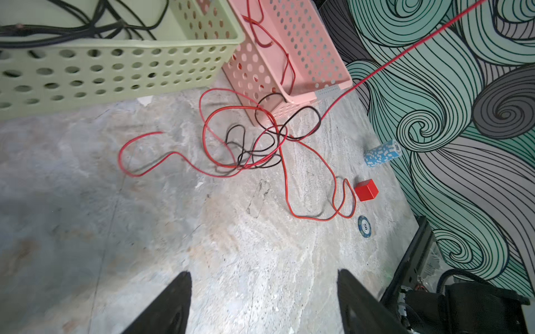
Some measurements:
[request] Figure out whether the pale green rectangular basket at (73, 74) lies left or right of the hand.
[reply] Left, as far as I can tell.
[request] Tell the distance of the fingers tips to the small red block at (366, 190). Measure in centimetres.
[reply] roughly 35.6 centimetres
[request] In this image, is the pink basket at (253, 70) less than 60 centimetres from the tips of the fingers? Return a boolean.
[reply] true
[request] What depth does the camera see the pale green rectangular basket at (73, 74) at? Measure in centimetres.
[reply] Estimated at 14.1 centimetres.
[request] need the TCP aimed at the pale green rectangular basket at (73, 74), camera frame up or down?
[reply] The answer is up.
